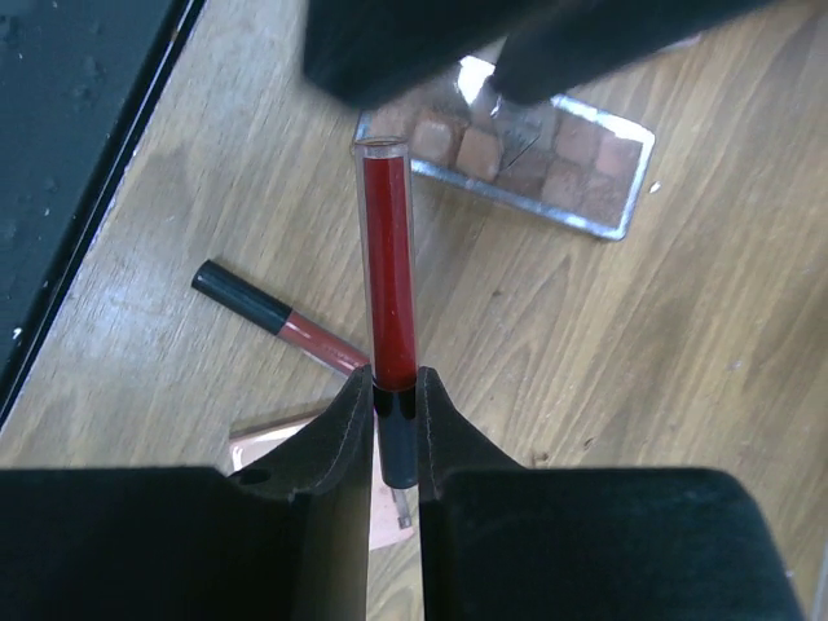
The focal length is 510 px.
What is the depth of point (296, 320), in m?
0.205
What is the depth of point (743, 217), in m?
0.258
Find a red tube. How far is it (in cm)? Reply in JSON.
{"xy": [383, 168], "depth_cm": 11.4}
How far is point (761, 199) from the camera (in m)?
0.259
